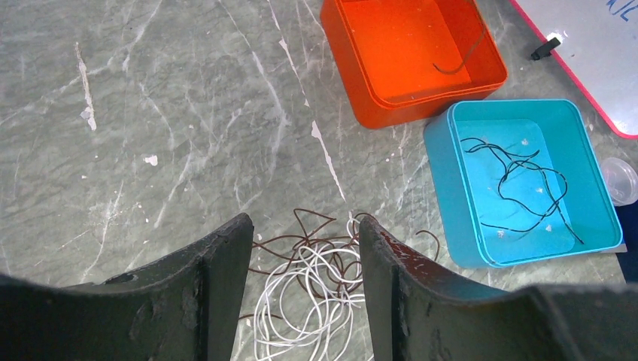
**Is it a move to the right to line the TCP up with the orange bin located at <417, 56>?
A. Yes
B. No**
A

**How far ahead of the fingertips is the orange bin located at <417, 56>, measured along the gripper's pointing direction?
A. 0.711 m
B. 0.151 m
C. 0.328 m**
C

